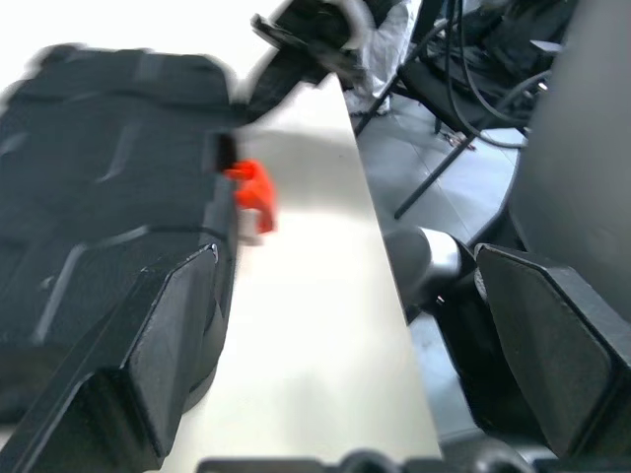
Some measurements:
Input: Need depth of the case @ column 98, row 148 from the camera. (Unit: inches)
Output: 7.9 in.
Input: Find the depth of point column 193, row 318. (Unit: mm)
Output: 86 mm.
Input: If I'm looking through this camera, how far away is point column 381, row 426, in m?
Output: 0.179 m.
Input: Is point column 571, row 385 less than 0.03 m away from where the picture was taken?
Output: No.
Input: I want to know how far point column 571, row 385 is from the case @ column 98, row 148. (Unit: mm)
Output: 217 mm.
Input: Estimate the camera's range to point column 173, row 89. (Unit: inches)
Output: 9.9 in.
